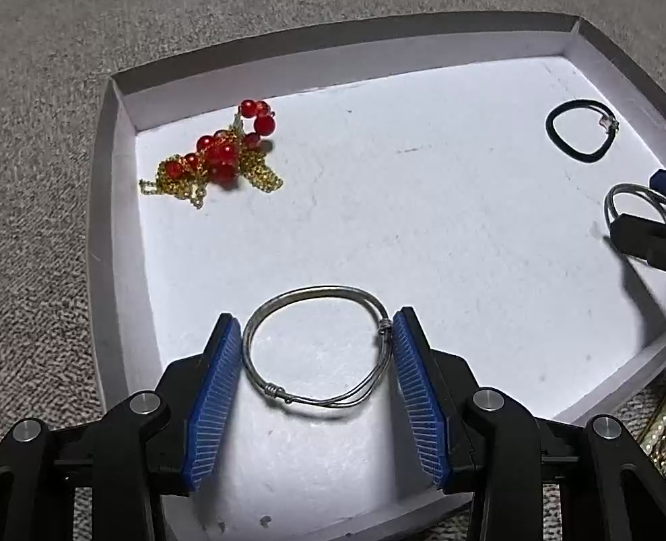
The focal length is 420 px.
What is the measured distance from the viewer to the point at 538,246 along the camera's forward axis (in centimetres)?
15.7

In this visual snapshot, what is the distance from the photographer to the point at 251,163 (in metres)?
0.168

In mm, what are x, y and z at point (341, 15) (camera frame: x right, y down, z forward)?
(7, -169, 240)

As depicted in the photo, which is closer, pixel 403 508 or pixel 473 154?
pixel 403 508

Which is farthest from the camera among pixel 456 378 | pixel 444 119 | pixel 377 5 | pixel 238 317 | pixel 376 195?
pixel 377 5

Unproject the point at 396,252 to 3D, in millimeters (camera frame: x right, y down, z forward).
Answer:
(24, -7, 153)

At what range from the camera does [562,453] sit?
69mm

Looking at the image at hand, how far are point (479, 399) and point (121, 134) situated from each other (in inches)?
6.48

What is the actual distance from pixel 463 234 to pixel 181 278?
0.109 meters

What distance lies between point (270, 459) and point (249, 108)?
0.127 m

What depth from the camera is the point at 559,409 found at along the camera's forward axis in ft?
0.413

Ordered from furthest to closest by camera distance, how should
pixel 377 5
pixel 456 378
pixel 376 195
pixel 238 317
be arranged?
pixel 377 5 → pixel 376 195 → pixel 238 317 → pixel 456 378

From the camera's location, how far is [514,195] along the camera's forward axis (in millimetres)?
169

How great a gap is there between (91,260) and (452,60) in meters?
0.209

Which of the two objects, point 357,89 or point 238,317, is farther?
point 357,89

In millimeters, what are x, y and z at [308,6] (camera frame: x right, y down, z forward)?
(-16, -181, 244)

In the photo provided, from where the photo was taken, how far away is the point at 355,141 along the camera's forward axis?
18.0 cm

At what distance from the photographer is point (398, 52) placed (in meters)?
0.194

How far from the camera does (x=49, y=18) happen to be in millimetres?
235

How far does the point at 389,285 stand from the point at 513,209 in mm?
67

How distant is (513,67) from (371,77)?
9.7 centimetres

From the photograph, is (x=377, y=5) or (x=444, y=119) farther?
(x=377, y=5)

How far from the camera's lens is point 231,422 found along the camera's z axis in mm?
120
